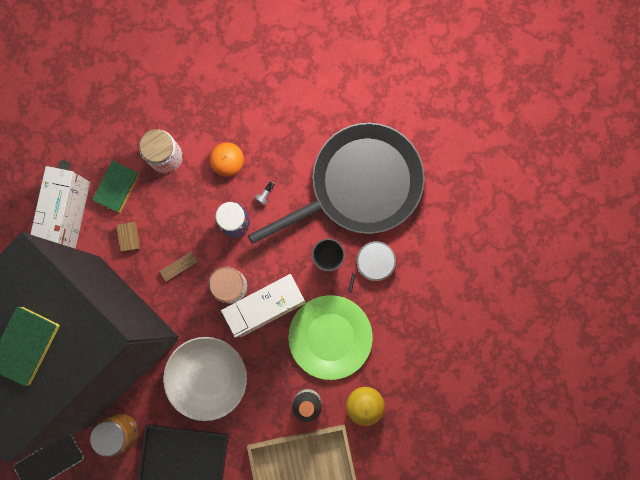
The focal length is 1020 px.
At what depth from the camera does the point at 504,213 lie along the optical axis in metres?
2.236

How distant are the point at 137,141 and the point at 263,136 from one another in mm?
277

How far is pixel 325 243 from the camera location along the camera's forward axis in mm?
2159

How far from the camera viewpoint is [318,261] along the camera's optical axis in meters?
2.209

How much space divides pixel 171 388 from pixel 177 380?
0.025 m

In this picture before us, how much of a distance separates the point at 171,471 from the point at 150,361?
10.07 inches

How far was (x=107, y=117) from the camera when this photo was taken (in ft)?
7.394

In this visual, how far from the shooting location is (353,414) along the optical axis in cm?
213.6

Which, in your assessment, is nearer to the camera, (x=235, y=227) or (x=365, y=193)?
(x=235, y=227)

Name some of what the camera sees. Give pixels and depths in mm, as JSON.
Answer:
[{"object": "sponge", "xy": [115, 186], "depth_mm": 2214}, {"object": "bowl", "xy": [205, 378], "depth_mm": 2202}]

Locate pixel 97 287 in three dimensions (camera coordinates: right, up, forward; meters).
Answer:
(-0.396, -0.085, 1.825)

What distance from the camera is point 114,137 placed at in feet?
7.382

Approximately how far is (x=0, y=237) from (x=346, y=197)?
75.9cm

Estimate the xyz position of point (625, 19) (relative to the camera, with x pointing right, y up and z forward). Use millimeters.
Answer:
(677, 489, 2272)

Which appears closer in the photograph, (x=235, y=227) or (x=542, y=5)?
(x=235, y=227)

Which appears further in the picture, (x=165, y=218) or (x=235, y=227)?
(x=165, y=218)

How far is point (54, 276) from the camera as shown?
64.61 inches

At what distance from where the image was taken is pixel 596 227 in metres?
2.233
